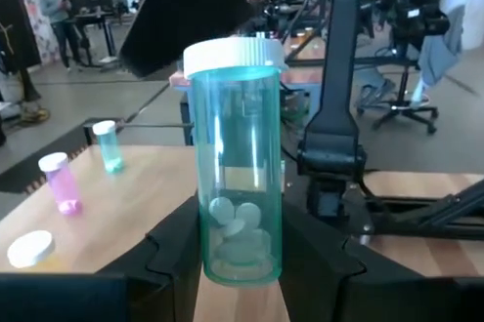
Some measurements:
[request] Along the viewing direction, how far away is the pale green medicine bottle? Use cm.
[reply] About 9 cm from the camera.
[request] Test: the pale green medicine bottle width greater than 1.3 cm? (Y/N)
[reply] Y.
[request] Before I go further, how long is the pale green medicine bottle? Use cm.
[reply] It's 7 cm long.
